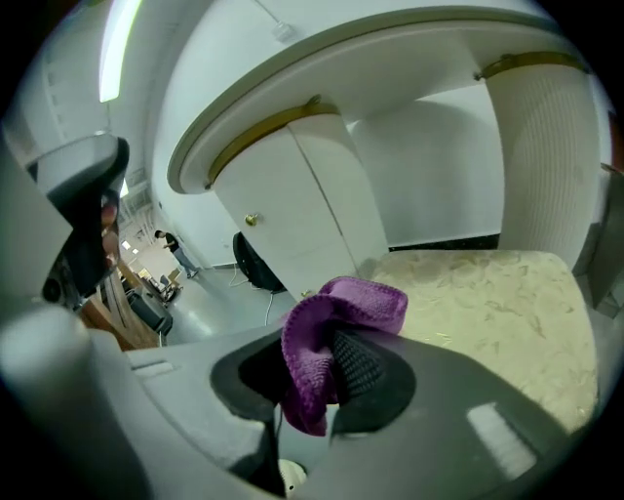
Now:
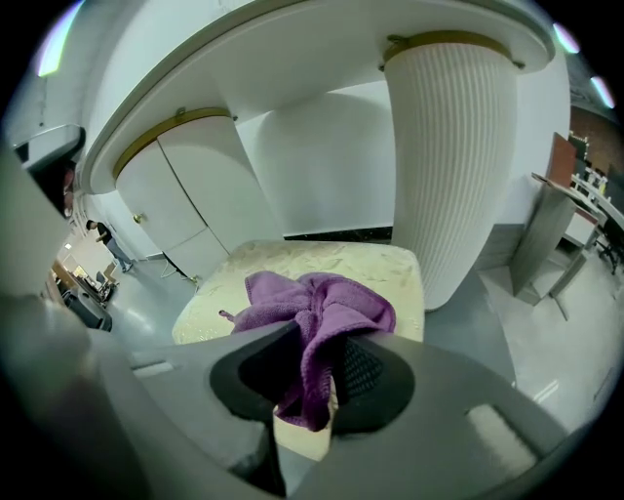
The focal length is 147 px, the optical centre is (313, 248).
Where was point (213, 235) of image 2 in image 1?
[345, 246]
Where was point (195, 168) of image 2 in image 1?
[334, 166]
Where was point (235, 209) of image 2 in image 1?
[364, 217]
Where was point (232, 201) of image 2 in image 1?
[362, 208]
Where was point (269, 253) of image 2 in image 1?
[447, 264]
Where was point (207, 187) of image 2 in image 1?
[344, 190]
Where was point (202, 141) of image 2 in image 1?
[337, 137]
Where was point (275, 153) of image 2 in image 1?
[367, 163]
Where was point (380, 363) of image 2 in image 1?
on the gripper
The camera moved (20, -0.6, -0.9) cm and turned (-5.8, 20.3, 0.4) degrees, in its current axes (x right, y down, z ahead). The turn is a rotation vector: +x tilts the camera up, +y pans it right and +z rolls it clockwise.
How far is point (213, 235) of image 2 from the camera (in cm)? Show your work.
In image 1: (345, 246)
Lens distortion: too large to triangulate
Depth by eye ≈ 31.6 cm
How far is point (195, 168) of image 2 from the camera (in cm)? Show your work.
In image 1: (334, 166)
Lens distortion: too large to triangulate
Depth by eye ≈ 23.8 cm
